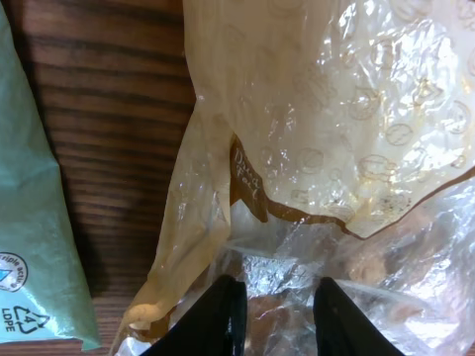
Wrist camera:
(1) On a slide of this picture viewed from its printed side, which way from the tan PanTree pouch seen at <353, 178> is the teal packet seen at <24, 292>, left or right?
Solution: left
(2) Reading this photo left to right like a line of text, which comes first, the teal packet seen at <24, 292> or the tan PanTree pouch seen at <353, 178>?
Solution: the teal packet
